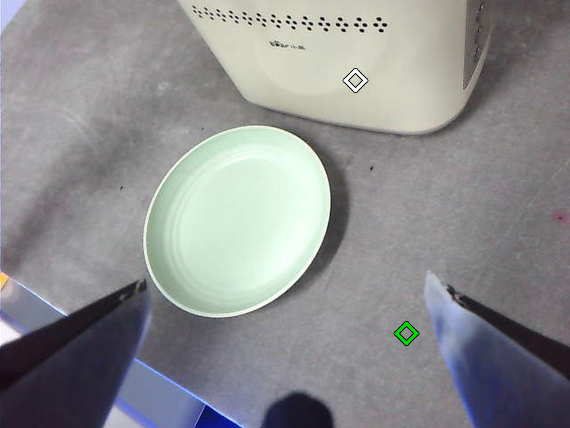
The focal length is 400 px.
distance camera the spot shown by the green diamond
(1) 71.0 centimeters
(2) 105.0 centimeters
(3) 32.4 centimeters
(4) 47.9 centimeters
3
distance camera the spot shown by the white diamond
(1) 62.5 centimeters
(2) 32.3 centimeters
2
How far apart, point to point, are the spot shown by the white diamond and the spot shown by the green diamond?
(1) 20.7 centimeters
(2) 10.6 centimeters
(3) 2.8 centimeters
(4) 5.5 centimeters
1
